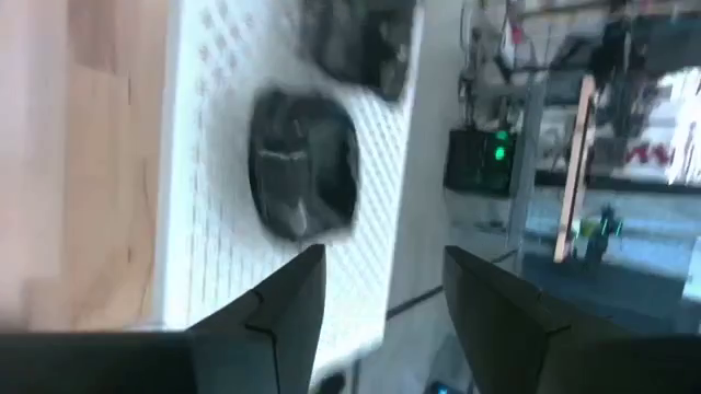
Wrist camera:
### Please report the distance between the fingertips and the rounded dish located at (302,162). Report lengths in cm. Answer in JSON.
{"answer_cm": 12.8}

